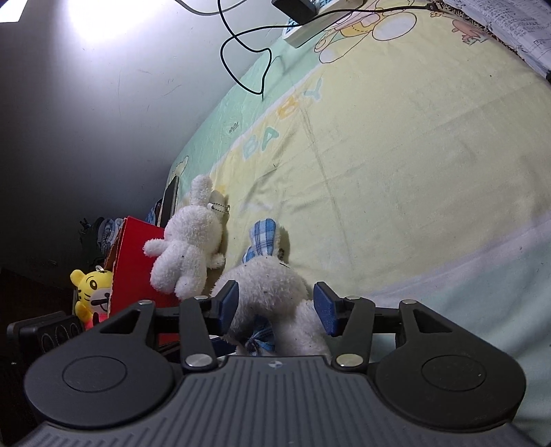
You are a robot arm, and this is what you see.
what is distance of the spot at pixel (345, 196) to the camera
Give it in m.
0.212 metres
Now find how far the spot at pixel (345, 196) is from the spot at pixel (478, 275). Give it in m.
0.127 metres
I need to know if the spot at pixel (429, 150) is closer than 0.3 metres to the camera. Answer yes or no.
yes
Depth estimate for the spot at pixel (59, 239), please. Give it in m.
1.119 metres
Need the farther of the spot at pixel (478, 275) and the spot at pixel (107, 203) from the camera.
the spot at pixel (107, 203)
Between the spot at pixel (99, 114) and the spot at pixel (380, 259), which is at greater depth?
the spot at pixel (99, 114)
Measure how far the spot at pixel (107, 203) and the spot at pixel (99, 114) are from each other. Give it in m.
0.459 metres
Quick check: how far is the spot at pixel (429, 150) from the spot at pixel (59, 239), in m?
1.711 metres
